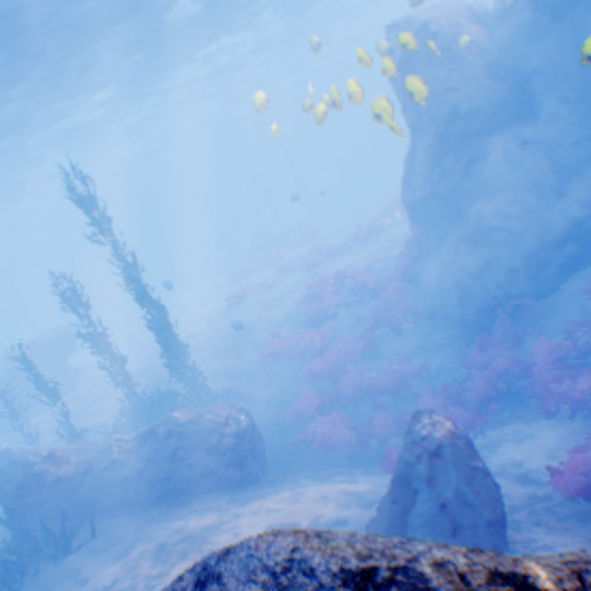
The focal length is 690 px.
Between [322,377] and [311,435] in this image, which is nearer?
[311,435]

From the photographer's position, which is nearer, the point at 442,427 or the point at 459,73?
the point at 442,427

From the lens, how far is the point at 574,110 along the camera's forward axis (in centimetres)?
1882

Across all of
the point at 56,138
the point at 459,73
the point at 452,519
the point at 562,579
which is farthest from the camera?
the point at 56,138

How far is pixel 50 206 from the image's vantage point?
7167cm

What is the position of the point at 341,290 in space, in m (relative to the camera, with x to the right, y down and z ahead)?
(1.64, -0.11, 25.74)

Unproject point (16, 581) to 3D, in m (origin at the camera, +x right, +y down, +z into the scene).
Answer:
(-5.66, 5.79, 13.18)

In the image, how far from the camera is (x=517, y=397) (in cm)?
1569

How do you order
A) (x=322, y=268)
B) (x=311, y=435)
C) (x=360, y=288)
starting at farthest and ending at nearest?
1. (x=322, y=268)
2. (x=360, y=288)
3. (x=311, y=435)

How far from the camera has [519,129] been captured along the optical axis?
1880cm

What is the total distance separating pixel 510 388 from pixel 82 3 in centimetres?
1883

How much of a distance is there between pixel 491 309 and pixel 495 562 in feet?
53.9

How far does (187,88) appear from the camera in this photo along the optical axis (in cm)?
4930

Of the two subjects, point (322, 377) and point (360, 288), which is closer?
point (322, 377)

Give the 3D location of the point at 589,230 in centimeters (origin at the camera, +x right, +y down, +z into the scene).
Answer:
(701, -150, 1705)

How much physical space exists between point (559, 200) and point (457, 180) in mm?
2977

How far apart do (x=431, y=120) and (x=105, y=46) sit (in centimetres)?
1686

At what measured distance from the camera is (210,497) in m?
14.3

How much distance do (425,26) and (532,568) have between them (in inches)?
746

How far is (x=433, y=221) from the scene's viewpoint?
73.7 feet

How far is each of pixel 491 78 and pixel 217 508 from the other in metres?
13.7

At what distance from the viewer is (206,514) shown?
12.8 metres

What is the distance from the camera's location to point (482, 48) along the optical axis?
19978 millimetres
